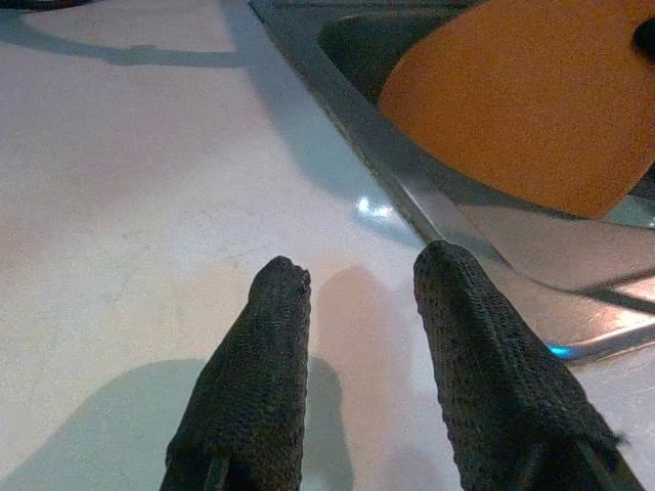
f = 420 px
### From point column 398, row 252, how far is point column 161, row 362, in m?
0.089 m

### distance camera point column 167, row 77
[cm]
26.0 cm

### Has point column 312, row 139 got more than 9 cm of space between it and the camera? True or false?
true

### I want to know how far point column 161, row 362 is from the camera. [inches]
4.8 in

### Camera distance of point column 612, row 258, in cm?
15.8 cm

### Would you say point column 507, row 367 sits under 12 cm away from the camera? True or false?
true

